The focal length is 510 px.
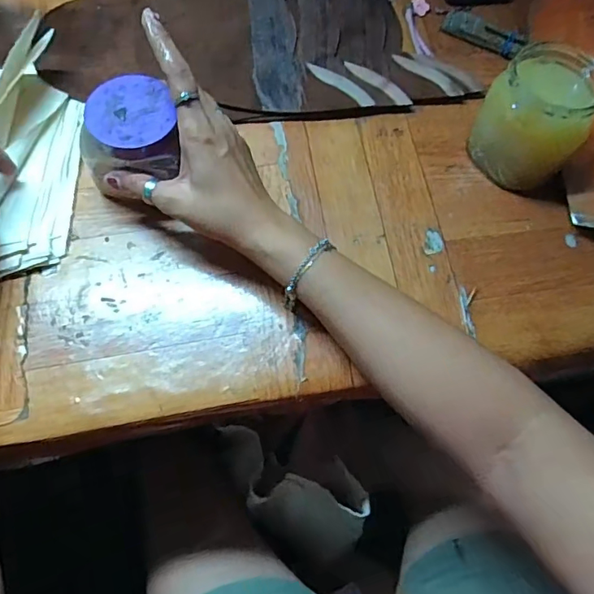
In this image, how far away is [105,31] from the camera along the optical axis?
490 millimetres

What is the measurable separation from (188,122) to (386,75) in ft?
0.806

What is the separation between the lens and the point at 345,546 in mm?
625

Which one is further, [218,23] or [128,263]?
[218,23]

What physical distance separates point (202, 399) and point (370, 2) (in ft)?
1.471

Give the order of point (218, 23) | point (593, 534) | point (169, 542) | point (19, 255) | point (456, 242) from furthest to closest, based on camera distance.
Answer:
point (169, 542), point (218, 23), point (456, 242), point (19, 255), point (593, 534)

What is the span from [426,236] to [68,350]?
0.990ft

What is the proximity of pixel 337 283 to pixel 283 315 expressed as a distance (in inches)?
2.53

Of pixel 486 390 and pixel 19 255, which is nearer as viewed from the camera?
pixel 486 390

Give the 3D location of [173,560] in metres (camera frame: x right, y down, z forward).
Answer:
(-0.137, 0.286, 0.585)

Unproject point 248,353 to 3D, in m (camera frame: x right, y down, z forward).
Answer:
(-0.038, 0.042, 0.391)

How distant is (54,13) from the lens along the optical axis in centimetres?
48.8

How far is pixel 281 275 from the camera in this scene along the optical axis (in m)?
0.364

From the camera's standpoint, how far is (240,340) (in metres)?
0.394

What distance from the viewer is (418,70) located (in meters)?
0.497

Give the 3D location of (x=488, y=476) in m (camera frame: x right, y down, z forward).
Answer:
(0.122, 0.113, 0.342)

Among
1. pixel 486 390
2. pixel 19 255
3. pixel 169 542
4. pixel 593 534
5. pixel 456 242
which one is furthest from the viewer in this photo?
pixel 169 542

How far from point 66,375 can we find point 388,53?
1.408 feet

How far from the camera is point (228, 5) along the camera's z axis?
0.495 m

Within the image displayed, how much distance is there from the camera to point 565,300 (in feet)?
1.398

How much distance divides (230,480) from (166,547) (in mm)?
99

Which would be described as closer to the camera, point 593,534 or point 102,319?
point 593,534

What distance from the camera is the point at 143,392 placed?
0.375 m
